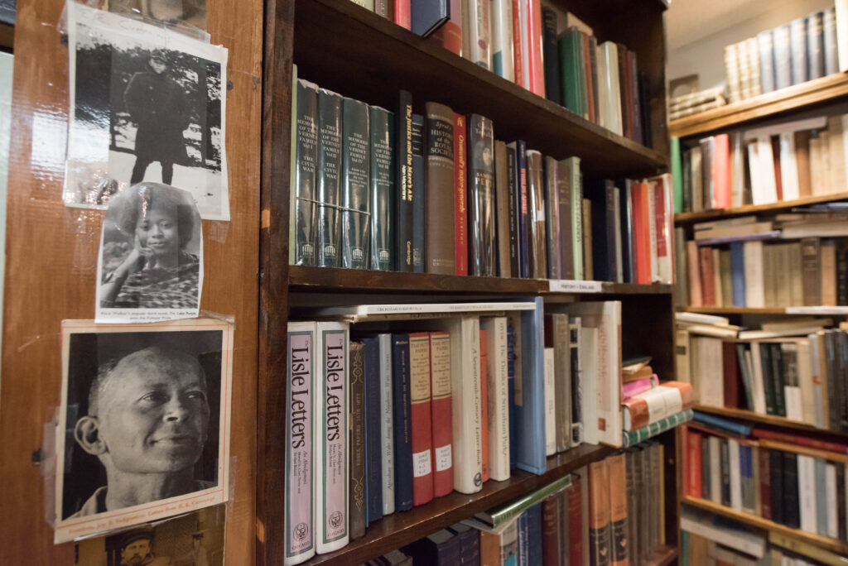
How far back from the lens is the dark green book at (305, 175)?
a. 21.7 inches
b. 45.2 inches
a. 21.7 inches

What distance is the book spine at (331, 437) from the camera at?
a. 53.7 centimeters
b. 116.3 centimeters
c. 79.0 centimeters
a. 53.7 centimeters

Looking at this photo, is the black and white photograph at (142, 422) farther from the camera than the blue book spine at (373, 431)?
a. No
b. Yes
a. No

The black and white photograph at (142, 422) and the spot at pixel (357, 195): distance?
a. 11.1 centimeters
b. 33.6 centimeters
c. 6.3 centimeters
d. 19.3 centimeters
b. 33.6 centimeters

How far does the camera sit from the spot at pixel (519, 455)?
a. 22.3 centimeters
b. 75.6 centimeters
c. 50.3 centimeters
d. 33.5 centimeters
b. 75.6 centimeters

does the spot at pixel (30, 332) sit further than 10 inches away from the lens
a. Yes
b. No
a. Yes

